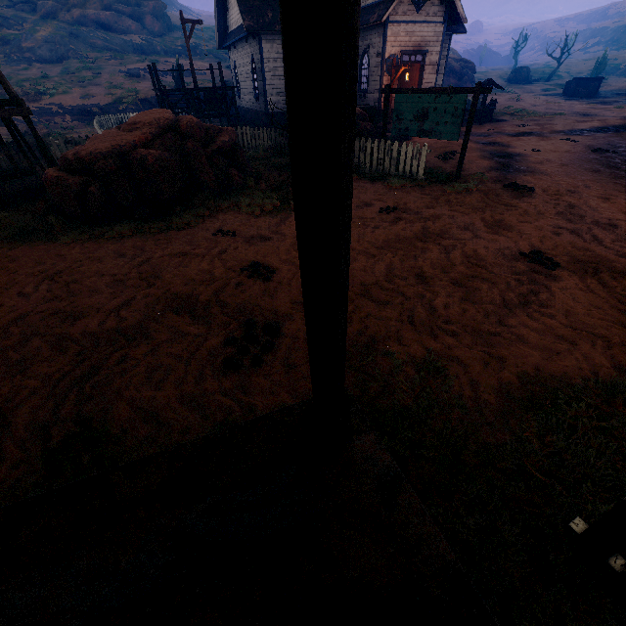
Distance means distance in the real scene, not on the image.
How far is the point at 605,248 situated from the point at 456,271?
9.60 feet

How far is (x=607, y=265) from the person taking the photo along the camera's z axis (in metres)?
5.09

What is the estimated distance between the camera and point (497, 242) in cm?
596

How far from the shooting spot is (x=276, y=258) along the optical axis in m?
5.69

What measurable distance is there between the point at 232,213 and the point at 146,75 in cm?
3772

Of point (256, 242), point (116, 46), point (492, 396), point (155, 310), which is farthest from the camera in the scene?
point (116, 46)

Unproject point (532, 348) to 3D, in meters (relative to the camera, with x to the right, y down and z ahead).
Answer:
(2.55, 0.42, 3.64)

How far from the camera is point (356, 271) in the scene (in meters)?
5.22

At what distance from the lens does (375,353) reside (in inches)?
139

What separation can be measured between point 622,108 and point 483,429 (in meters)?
36.2

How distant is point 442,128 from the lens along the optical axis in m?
9.32

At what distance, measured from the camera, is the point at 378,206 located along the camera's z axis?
779cm

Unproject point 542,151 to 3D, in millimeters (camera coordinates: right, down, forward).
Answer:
(9046, -6384, 12344)

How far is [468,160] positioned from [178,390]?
12318 mm

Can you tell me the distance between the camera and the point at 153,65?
16.7 metres

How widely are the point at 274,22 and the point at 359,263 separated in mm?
20485

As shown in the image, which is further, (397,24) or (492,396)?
(397,24)

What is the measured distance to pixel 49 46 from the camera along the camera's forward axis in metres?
35.1

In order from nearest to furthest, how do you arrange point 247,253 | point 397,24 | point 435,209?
point 247,253
point 435,209
point 397,24

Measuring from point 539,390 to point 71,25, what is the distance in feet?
196

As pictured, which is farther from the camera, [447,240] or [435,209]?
[435,209]

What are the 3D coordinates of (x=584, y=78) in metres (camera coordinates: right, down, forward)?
(29.89, -25.80, 34.47)

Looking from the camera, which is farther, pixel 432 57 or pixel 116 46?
pixel 116 46
